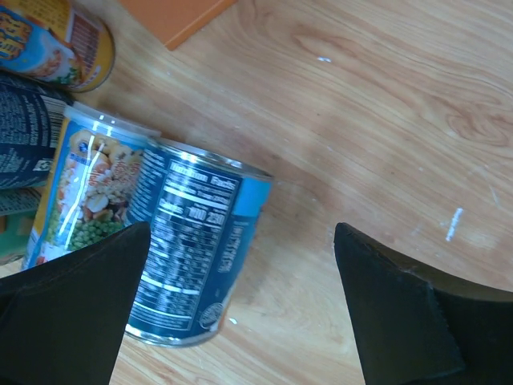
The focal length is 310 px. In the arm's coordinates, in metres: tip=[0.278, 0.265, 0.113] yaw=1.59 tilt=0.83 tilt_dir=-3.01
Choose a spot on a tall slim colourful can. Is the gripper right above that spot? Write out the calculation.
Tall slim colourful can: at (89, 184)
Where the gripper would land: (250, 221)
Gap right in the image ≈ -0.102 m
Gap up in the image ≈ 0.021 m
Image right, in the arm's axes = (cos(yaw), sin(yaw)) = (cos(1.59), sin(1.59)) = (-0.019, 1.000)
Image up, in the arm's axes = (-sin(yaw), cos(yaw)) = (-1.000, -0.019)
Move = gap right * image right + gap up * image up = -0.102 * (-0.019, 1.000) + 0.021 * (-1.000, -0.019) = (-0.019, -0.102) m
New position = tip + move = (0.278, 0.265) + (-0.019, -0.102) = (0.259, 0.163) m
Length of the move = sqrt((-0.019)^2 + (-0.102)^2) = 0.104 m
Lined up (within 0.02 m)? 0.104 >= 0.02, so no
